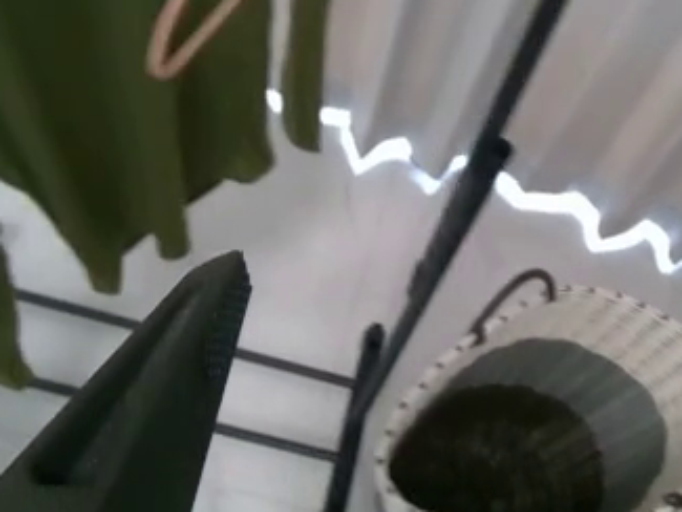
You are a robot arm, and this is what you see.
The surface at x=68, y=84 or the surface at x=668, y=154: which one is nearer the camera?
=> The surface at x=68, y=84.
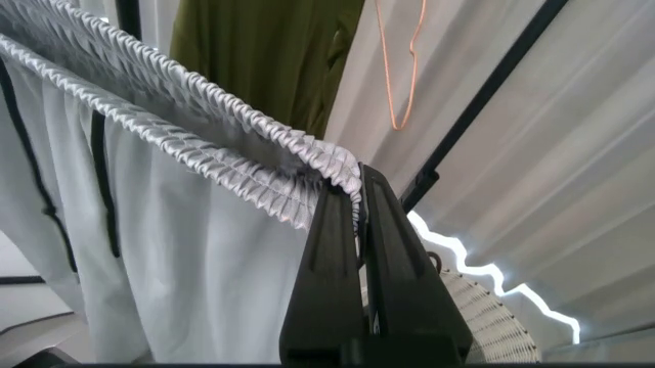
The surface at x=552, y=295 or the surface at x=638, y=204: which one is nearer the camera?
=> The surface at x=638, y=204.
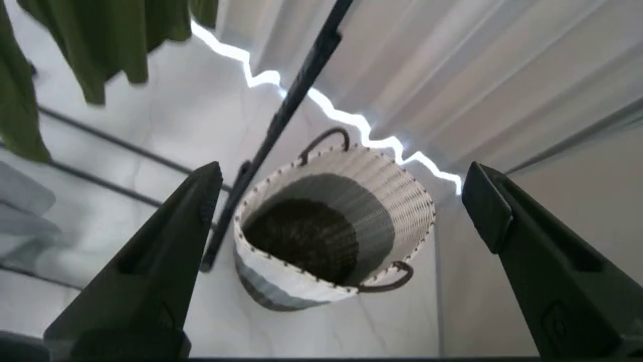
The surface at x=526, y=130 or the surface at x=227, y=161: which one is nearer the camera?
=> The surface at x=227, y=161.
